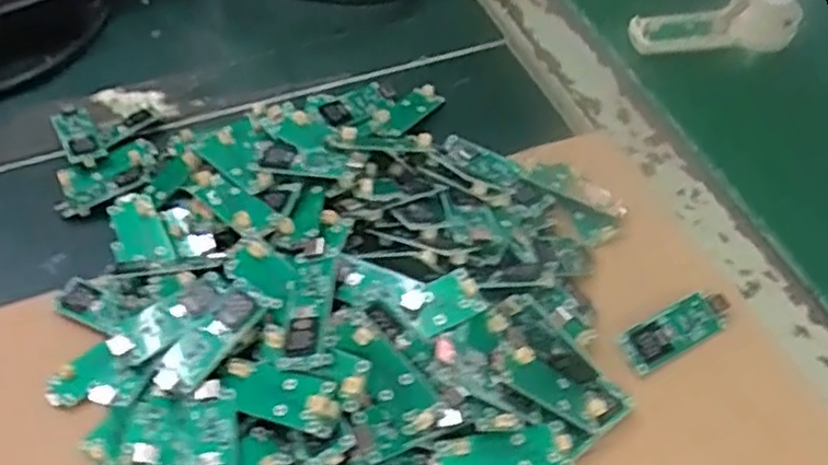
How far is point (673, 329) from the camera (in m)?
0.31
